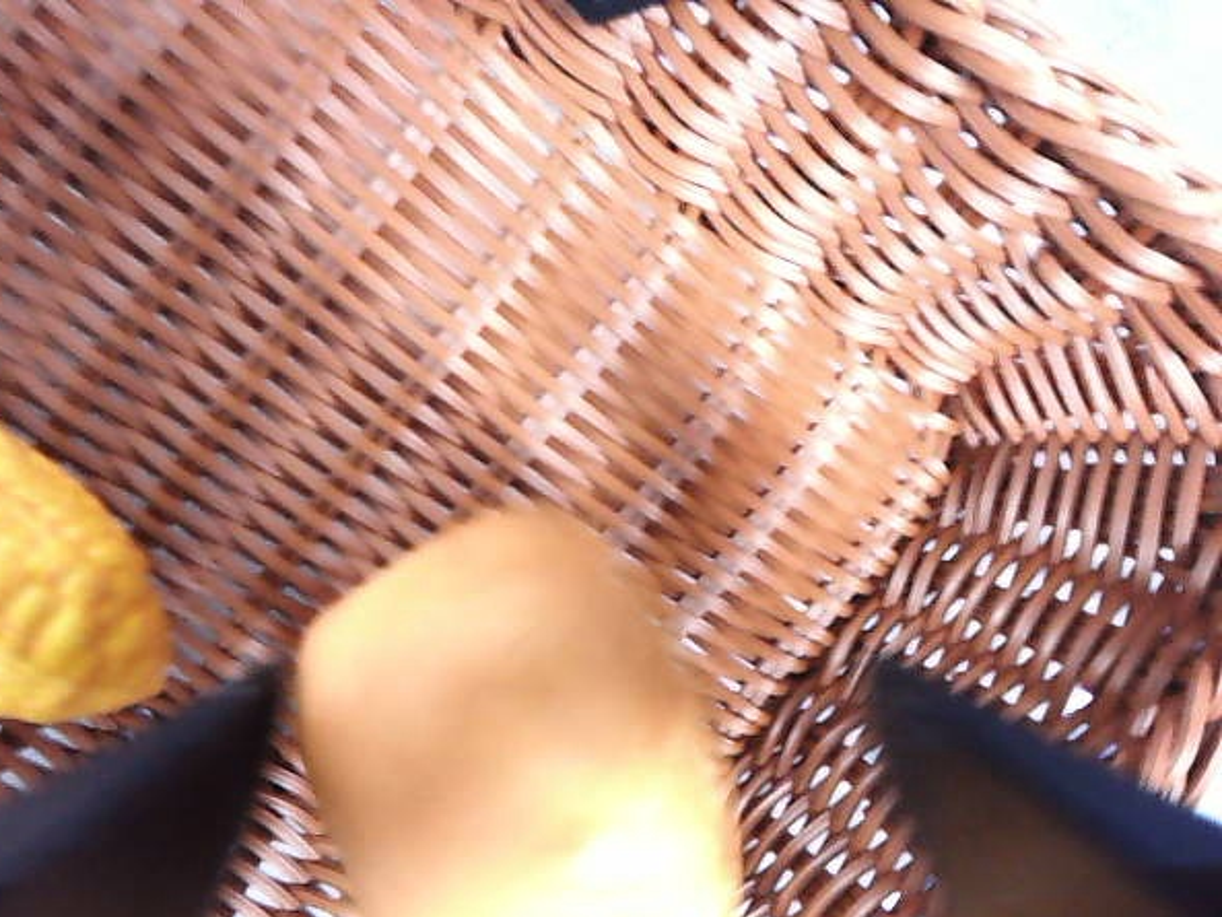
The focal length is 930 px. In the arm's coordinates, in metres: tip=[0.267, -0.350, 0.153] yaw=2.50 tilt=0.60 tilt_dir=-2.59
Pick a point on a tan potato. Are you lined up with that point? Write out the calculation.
Tan potato: at (524, 765)
Going straight down, the gripper lands at: (577, 684)
Offset right in the picture: about -0.013 m
Offset up in the picture: about -0.008 m
Picture right, in the arm's axes = (cos(yaw), sin(yaw)) = (cos(2.50), sin(2.50)) = (-0.801, 0.598)
Picture up, in the arm's axes = (-sin(yaw), cos(yaw)) = (-0.598, -0.801)
Move = offset right * picture right + offset up * picture up = -0.013 * (-0.801, 0.598) + (-0.008) * (-0.598, -0.801) = (0.015, -0.001) m
Goal = tip + move = (0.267, -0.350) + (0.015, -0.001) = (0.282, -0.351) m
Length of the move = sqrt(0.015^2 + (-0.001)^2) = 0.015 m
Lined up (within 0.02 m)? 0.015 < 0.02, so yes
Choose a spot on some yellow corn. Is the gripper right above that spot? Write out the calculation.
Yellow corn: at (17, 559)
Going straight down, the gripper lands at: (577, 684)
Offset right in the picture: about -0.081 m
Offset up in the picture: about 0.020 m
Picture right, in the arm's axes = (cos(yaw), sin(yaw)) = (cos(2.50), sin(2.50)) = (-0.801, 0.598)
Picture up, in the arm's axes = (-sin(yaw), cos(yaw)) = (-0.598, -0.801)
Move = offset right * picture right + offset up * picture up = -0.081 * (-0.801, 0.598) + 0.020 * (-0.598, -0.801) = (0.053, -0.064) m
Goal = tip + move = (0.267, -0.350) + (0.053, -0.064) = (0.320, -0.414) m
Length of the move = sqrt(0.053^2 + (-0.064)^2) = 0.083 m
Lined up (within 0.02 m)? 0.083 >= 0.02, so no
